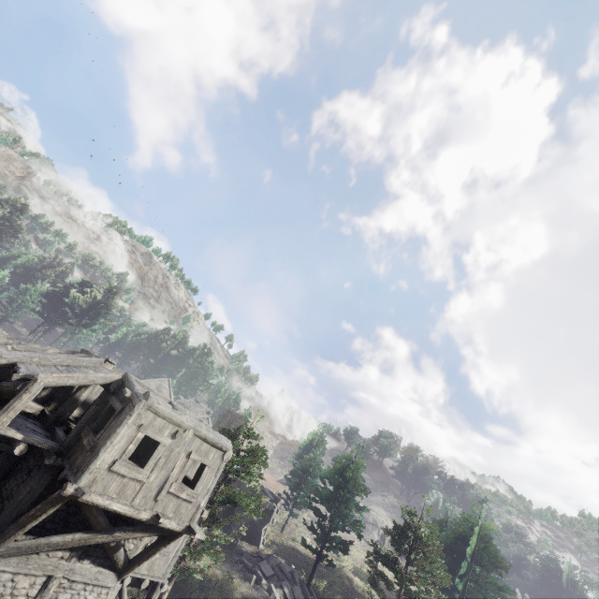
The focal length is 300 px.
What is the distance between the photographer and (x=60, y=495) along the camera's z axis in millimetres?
8609

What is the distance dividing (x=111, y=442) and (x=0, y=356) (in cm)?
563

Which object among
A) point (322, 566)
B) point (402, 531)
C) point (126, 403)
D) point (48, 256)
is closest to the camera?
point (126, 403)

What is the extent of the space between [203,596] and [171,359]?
50.7 meters

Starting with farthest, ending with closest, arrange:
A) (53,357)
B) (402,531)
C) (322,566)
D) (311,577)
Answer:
(322,566)
(311,577)
(402,531)
(53,357)

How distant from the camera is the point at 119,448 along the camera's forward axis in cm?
952

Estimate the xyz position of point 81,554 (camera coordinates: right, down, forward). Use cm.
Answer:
(-767, 899, 1055)

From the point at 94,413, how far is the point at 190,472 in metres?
4.83

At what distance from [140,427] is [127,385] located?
1854 millimetres

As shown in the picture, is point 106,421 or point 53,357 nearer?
point 106,421

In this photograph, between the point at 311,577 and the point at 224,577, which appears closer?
the point at 224,577

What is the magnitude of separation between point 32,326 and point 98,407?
80020 mm

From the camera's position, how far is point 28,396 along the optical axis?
31.2ft

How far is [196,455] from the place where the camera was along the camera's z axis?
11.4 m

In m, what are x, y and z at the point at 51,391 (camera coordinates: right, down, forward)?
(-12.81, 4.77, 15.50)

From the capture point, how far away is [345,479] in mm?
26609

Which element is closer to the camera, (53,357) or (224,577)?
(53,357)

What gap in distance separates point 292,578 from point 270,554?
288cm

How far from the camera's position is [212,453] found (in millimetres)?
12047

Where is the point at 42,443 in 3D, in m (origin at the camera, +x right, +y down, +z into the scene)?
(-8.32, 4.65, 9.70)

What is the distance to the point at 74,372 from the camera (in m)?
10.5

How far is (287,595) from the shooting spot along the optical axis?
20.9 m

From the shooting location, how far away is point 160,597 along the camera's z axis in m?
15.5
